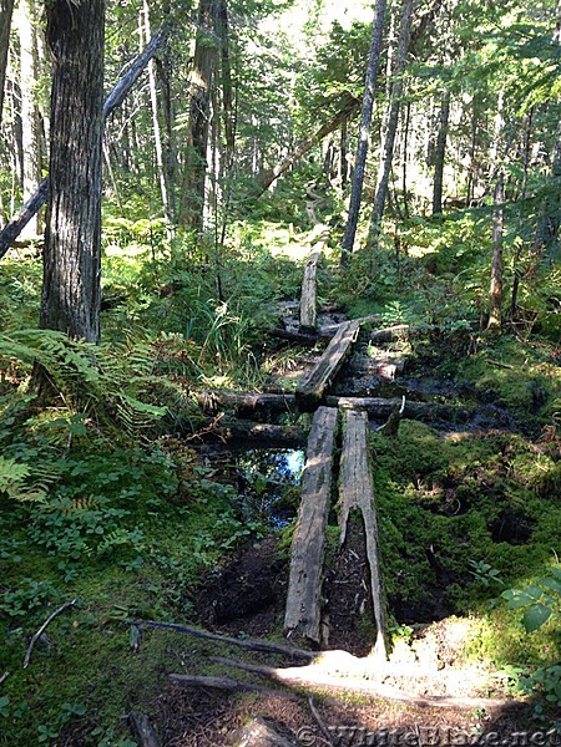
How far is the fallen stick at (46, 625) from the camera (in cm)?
265.9
